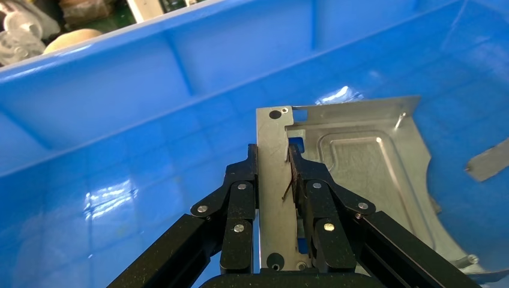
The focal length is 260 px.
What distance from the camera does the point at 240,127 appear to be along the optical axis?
0.820ft

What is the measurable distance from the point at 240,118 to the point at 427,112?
0.172 metres

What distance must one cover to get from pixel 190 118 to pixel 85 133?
0.335 feet

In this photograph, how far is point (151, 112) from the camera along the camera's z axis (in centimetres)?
26.4

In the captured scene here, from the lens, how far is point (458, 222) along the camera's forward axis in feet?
0.606

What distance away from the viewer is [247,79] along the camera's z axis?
27.8 centimetres

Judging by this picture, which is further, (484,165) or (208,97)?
(208,97)

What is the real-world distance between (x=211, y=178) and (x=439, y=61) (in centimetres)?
25.8

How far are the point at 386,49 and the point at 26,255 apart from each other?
0.389 m

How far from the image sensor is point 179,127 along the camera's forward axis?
10.17 inches

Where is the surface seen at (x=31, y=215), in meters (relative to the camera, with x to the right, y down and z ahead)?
(-0.194, 0.060, 0.225)

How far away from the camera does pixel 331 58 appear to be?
28.7cm

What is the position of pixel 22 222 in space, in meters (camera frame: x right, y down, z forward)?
(-0.201, 0.064, 0.223)

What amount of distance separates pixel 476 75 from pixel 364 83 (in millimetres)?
105

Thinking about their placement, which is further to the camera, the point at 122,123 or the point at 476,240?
the point at 122,123

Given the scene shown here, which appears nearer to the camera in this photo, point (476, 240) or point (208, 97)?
point (476, 240)

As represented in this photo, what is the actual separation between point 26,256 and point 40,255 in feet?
0.041

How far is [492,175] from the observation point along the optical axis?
0.198m

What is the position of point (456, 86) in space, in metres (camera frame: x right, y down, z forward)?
(0.193, -0.059, 0.248)

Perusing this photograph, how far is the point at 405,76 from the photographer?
262 millimetres

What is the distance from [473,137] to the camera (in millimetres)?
217
